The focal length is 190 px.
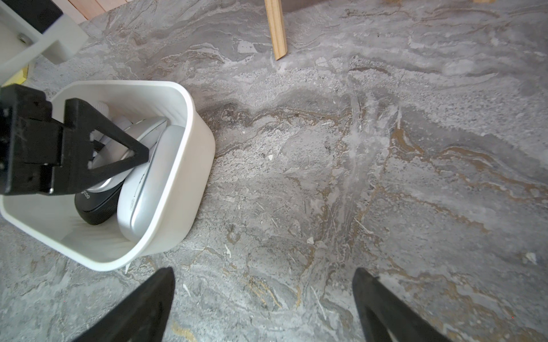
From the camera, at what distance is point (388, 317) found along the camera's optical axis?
7.0 cm

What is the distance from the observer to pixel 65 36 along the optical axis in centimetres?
15.3

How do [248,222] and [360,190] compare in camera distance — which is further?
[248,222]

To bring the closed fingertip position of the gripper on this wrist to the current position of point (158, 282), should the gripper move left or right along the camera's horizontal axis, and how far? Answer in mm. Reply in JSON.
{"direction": "left", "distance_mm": 45}

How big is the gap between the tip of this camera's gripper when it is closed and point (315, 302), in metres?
0.092

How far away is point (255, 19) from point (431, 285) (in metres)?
0.346

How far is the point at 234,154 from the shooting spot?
0.732ft

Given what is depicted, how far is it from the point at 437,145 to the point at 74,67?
2.085 ft

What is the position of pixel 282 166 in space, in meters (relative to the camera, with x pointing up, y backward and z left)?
(0.002, -0.201, -0.021)

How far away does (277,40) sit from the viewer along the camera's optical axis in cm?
22.3

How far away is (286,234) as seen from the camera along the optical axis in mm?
180

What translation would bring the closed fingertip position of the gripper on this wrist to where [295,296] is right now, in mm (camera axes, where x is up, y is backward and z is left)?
(-51, -68, -27)

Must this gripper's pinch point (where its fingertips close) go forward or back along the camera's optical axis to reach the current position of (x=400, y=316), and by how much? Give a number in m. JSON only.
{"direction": "back", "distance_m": 0.030}

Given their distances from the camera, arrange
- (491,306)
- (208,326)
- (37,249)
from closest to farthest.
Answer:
(491,306) < (208,326) < (37,249)

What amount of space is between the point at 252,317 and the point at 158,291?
4.68 inches

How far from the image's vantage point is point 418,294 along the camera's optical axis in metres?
0.140

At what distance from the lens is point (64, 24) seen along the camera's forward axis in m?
0.152

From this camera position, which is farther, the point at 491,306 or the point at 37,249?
the point at 37,249

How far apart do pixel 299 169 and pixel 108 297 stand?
25.1 cm

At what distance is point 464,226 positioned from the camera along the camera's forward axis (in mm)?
144

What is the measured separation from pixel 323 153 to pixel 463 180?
0.362 feet

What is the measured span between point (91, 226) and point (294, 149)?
25.4cm

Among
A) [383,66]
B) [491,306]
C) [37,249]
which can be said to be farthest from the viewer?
[37,249]

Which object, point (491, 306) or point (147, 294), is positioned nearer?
point (147, 294)

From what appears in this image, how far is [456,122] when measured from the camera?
16.6 cm

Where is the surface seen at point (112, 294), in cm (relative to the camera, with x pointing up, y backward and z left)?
(-13.2, -21.4, 16.8)

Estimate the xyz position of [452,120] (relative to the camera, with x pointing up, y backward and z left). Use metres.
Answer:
(0.039, -0.168, -0.166)
